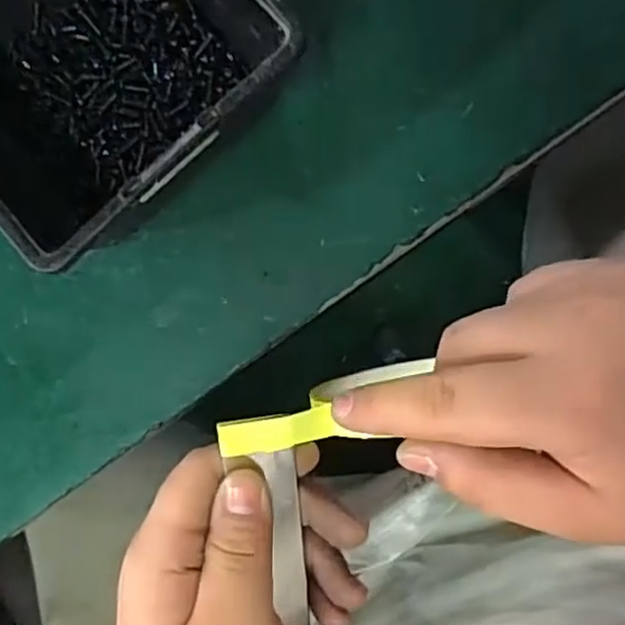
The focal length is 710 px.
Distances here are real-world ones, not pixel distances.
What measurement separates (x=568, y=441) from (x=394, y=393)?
5.1 cm

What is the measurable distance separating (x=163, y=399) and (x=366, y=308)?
0.181 metres

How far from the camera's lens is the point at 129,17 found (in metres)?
0.291

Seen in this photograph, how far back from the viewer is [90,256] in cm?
29.2

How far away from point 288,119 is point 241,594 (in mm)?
184

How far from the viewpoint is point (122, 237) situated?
29.3 cm

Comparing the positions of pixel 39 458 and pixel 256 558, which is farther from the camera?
pixel 39 458

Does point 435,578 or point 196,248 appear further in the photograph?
point 435,578

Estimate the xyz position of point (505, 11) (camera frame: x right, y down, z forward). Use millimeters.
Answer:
(74, -115, 294)

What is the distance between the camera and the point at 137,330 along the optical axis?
29.0 cm

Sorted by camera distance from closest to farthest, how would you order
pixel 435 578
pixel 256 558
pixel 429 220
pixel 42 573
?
1. pixel 256 558
2. pixel 429 220
3. pixel 435 578
4. pixel 42 573

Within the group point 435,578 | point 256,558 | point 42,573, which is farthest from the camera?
point 42,573

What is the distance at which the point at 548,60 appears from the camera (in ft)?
0.953

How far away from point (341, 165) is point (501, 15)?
8.3cm

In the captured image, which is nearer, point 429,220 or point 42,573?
point 429,220

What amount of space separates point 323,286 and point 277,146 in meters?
0.059

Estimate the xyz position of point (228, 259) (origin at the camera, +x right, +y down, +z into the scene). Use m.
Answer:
(-0.035, -0.021, 0.293)

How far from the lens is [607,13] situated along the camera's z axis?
0.293 metres

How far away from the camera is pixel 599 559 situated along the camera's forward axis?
30.3cm

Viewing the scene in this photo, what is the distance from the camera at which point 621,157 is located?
48.6 centimetres

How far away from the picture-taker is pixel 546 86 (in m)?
0.289

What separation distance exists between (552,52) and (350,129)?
82 mm

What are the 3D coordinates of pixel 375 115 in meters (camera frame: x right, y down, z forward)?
(0.024, -0.077, 0.293)
